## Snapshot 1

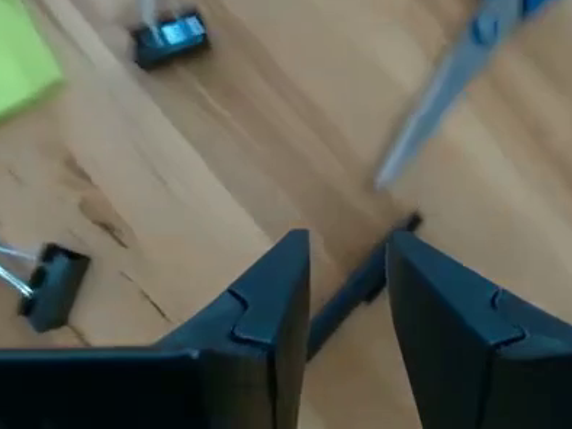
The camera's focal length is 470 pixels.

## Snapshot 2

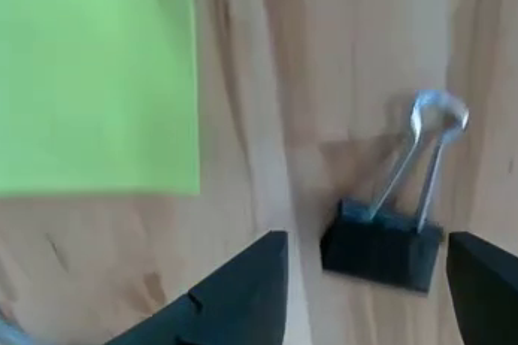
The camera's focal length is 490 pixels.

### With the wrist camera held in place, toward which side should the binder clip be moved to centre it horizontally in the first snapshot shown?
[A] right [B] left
[A]

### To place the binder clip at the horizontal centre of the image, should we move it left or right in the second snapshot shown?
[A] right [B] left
[B]

